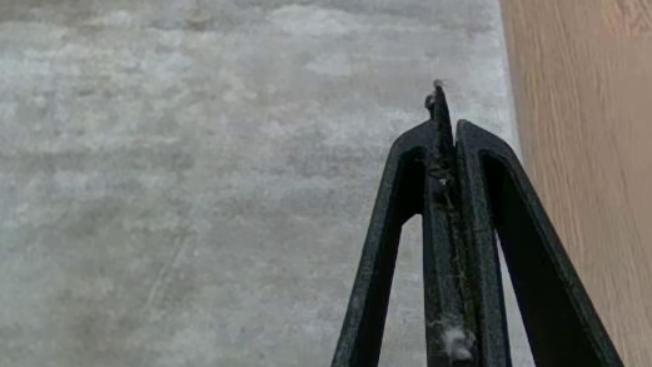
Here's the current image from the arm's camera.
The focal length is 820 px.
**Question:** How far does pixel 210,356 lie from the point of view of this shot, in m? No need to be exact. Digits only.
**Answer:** 0.93

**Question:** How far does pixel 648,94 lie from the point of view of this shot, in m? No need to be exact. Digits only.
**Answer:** 1.20

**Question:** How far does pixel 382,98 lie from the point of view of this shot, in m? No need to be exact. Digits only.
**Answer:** 1.21

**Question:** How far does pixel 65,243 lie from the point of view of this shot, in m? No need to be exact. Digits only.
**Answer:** 1.04

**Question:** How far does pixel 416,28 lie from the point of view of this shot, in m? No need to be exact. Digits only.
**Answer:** 1.32

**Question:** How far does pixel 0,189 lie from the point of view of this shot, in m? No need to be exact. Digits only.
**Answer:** 1.10

